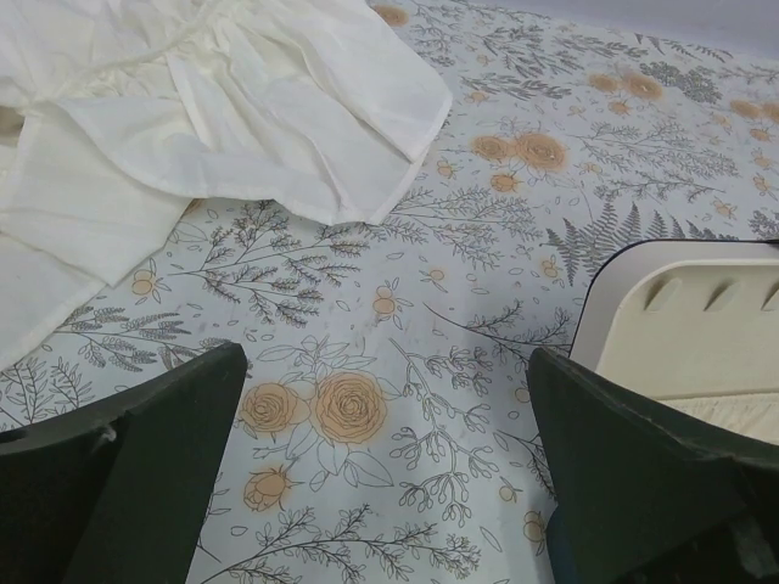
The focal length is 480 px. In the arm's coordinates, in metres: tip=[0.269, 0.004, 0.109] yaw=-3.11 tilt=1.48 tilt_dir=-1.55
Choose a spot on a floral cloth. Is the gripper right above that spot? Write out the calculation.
Floral cloth: at (385, 461)
Going straight down, the gripper lands at: (357, 454)
Gap right in the picture ≈ 0.014 m
Gap up in the picture ≈ -0.003 m
Picture right, in the arm's axes = (cos(yaw), sin(yaw)) = (cos(-3.11), sin(-3.11)) = (-1.000, -0.032)
Picture up, in the arm's axes = (-sin(yaw), cos(yaw)) = (0.032, -1.000)
Move = gap right · picture right + gap up · picture up = 0.014 · (-1.000, -0.032) + (-0.003) · (0.032, -1.000) = (-0.014, 0.003) m
New position = tip + move = (0.269, 0.004) + (-0.014, 0.003) = (0.255, 0.007) m
Length of the move = √((-0.014)² + 0.003²) = 0.014 m
Lined up (within 0.02 m)? 0.014 < 0.02, so yes
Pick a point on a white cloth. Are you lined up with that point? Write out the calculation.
White cloth: at (161, 104)
Going straight down, the gripper lands at: (357, 454)
Gap right in the picture ≈ -0.136 m
Gap up in the picture ≈ 0.202 m
Picture right, in the arm's axes = (cos(yaw), sin(yaw)) = (cos(-3.11), sin(-3.11)) = (-1.000, -0.032)
Picture up, in the arm's axes = (-sin(yaw), cos(yaw)) = (0.032, -1.000)
Move = gap right · picture right + gap up · picture up = -0.136 · (-1.000, -0.032) + 0.202 · (0.032, -1.000) = (0.142, -0.198) m
New position = tip + move = (0.269, 0.004) + (0.142, -0.198) = (0.411, -0.194) m
Length of the move = √(0.142² + (-0.198)²) = 0.244 m
Lined up (within 0.02 m)? 0.244 ≥ 0.02, so no
